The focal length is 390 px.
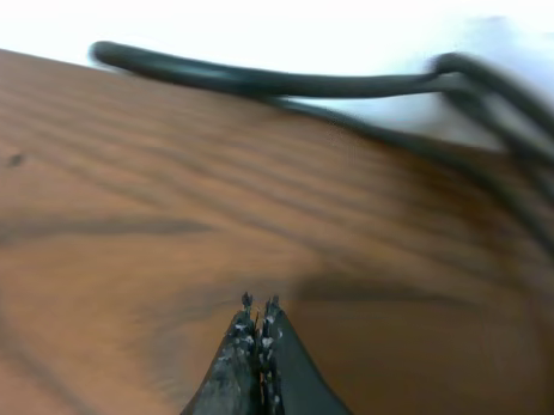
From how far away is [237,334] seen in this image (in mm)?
86

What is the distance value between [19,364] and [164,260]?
0.058 metres

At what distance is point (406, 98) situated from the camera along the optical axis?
159 millimetres

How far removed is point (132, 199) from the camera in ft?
0.501

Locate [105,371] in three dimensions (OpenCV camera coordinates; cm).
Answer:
(-5.6, 5.4, 12.2)

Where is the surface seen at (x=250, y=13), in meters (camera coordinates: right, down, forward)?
(-0.011, -0.076, 0.152)

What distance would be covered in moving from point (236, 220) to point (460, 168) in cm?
9.0

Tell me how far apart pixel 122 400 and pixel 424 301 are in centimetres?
10.3

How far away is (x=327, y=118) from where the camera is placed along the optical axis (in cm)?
16.9

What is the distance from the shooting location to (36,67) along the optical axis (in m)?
0.189

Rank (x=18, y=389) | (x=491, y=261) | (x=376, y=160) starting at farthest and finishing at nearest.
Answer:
(x=376, y=160) → (x=491, y=261) → (x=18, y=389)

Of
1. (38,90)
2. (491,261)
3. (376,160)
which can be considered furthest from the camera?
(38,90)

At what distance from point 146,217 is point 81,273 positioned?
31mm

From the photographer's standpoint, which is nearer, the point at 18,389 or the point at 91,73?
the point at 18,389

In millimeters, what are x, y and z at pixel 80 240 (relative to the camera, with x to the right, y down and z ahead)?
(-76, 13, 144)

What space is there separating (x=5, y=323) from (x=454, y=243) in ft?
0.530

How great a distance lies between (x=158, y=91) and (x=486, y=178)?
14.5 cm

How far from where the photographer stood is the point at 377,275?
0.138 metres

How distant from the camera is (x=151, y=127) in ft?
0.556

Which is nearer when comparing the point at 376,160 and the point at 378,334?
the point at 378,334

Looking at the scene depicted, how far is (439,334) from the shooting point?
129 mm

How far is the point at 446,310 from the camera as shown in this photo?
0.434 ft
